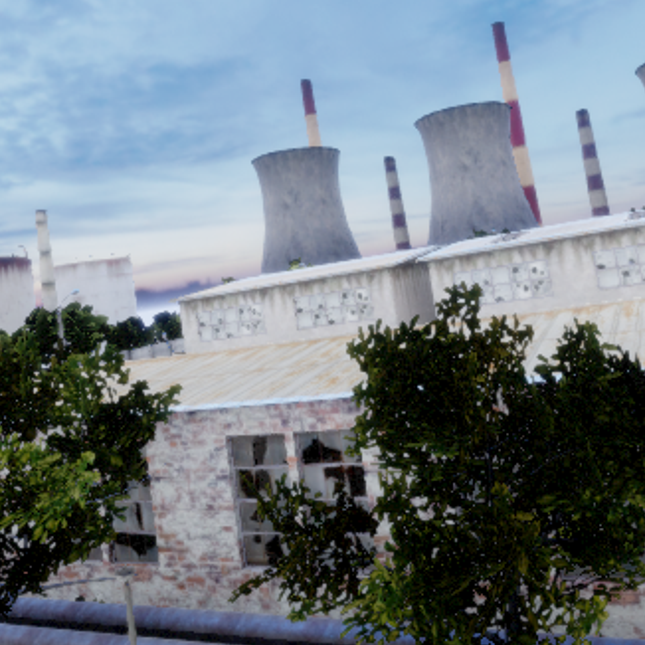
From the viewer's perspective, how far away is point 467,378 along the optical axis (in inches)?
326

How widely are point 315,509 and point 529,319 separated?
10801mm

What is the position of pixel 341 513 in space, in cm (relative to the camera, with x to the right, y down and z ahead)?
(31, 229, 847)

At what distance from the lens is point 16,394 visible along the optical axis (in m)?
14.1

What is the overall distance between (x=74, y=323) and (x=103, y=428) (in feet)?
204

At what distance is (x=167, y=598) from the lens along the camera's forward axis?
1831 centimetres

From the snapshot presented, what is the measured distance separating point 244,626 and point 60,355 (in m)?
6.73

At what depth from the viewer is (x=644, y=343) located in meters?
12.9

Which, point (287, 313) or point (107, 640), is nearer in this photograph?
point (107, 640)

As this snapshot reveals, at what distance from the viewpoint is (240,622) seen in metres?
14.2

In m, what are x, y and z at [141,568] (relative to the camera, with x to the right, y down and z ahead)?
(-4.45, 6.10, 18.66)

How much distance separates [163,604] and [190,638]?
3.95 metres

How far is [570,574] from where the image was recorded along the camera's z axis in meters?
13.9

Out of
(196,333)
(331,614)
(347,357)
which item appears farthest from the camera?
(196,333)

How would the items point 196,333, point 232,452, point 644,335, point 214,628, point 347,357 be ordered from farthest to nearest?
point 196,333, point 347,357, point 232,452, point 214,628, point 644,335

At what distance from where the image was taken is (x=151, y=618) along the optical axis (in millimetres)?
15365

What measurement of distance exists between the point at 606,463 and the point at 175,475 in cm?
1243

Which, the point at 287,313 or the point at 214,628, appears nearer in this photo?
the point at 214,628

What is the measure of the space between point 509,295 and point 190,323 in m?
24.6

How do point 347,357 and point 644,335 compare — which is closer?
point 644,335

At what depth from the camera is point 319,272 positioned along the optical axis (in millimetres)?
43111

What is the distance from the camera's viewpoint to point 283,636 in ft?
44.4

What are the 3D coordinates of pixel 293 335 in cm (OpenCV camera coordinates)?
(-156, 51, 4232)
